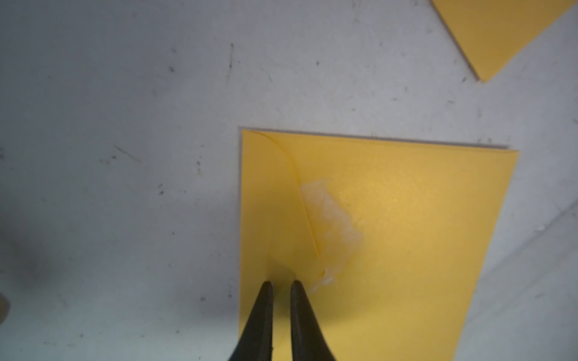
| sensor-to-yellow envelope at (391, 234) distance | 9 cm |
| real distance the surface at (156, 95) to the yellow envelope at (391, 234) | 11 cm |
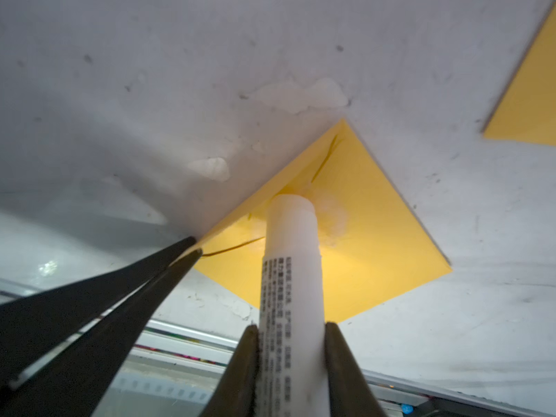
| sensor-to-flat yellow paper envelope at (375, 235) distance | 12 cm |
| real distance the surface at (238, 127) to the flat yellow paper envelope at (375, 235) | 8 cm |
